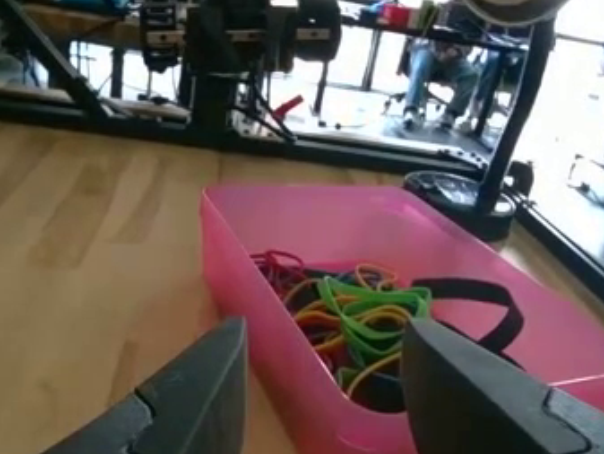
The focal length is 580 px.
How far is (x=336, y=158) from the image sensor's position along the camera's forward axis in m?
0.762

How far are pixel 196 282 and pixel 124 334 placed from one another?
0.279 ft

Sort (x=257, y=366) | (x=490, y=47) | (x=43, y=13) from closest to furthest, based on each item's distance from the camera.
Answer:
(x=257, y=366) < (x=43, y=13) < (x=490, y=47)

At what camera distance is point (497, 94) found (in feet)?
15.402

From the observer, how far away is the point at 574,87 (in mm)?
4111

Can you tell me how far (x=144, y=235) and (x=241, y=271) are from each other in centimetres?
16.3

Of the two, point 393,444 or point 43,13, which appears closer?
point 393,444

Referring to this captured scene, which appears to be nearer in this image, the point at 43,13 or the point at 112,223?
the point at 112,223

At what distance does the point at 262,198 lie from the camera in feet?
1.503

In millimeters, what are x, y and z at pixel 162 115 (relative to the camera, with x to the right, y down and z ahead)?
(-182, -144, 761)

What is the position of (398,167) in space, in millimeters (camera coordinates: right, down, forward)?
(126, -77, 773)

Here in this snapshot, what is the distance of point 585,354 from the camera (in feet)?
1.146

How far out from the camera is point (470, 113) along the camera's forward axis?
4.756m

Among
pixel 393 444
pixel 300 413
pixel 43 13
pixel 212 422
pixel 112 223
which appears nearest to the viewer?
pixel 212 422

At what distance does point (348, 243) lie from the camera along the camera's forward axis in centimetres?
50.9

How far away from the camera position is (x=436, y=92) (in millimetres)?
4784

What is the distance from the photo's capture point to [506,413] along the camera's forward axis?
0.231ft

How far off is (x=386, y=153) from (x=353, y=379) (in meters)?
0.529

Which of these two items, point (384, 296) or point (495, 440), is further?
point (384, 296)

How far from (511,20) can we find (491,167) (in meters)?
0.190

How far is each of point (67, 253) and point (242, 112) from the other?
1.187 feet

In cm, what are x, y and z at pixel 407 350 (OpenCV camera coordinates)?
(1.9, 2.2, 10.4)

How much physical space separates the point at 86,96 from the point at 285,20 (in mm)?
290
